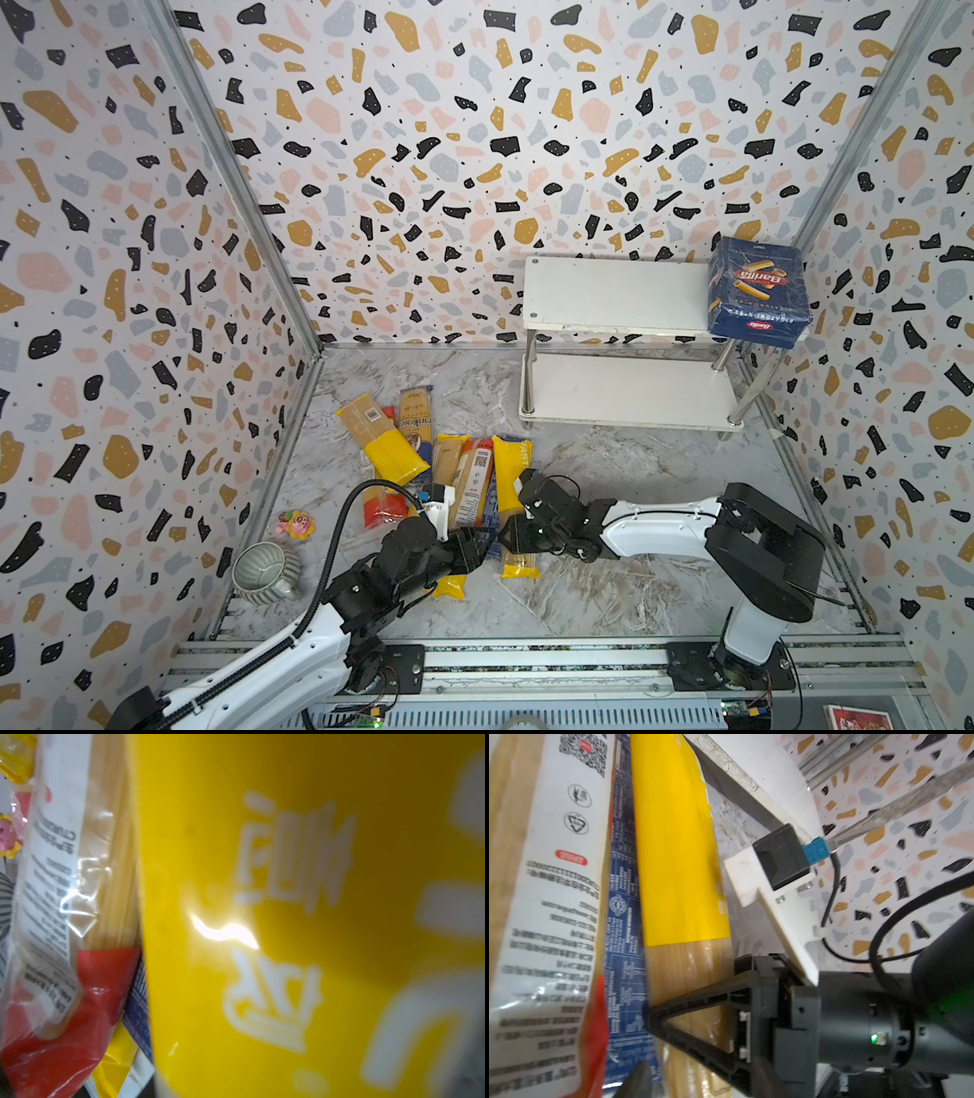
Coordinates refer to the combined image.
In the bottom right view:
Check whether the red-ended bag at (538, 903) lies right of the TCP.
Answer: No.
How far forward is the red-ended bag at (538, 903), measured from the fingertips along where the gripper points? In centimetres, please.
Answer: 3.1 cm.
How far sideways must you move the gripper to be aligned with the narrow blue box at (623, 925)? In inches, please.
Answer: Left by 2.1 in.
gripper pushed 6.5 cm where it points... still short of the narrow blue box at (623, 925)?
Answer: Yes.
